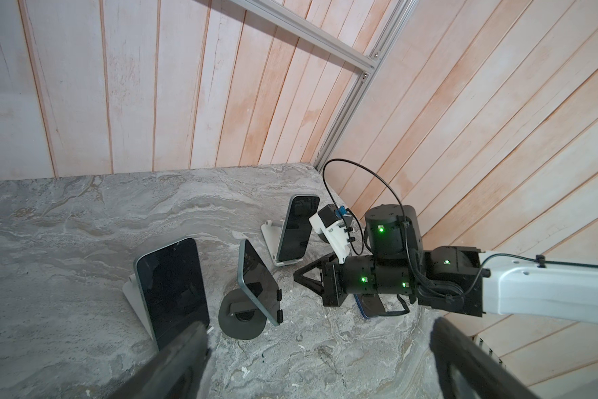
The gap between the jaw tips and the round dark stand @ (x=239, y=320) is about 35.2 cm.
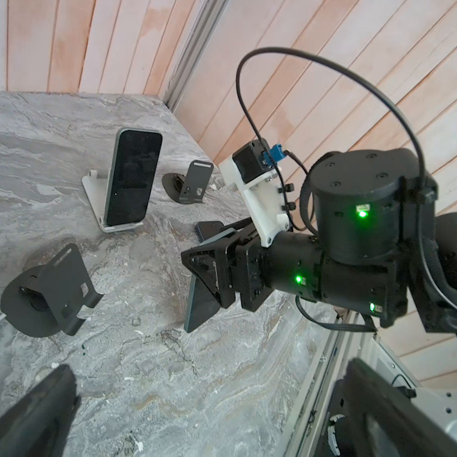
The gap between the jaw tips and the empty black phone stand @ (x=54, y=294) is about 25.2 cm.
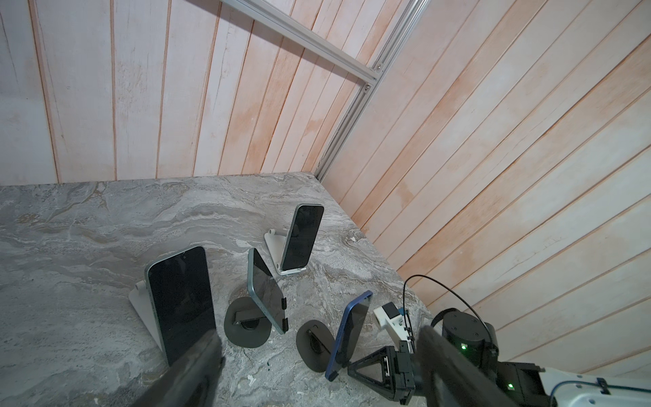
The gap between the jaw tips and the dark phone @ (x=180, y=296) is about 27.4 cm.
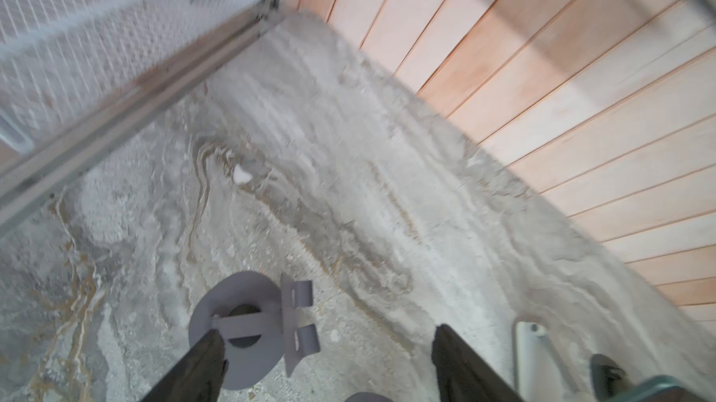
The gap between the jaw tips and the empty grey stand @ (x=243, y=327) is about 17.1 cm.
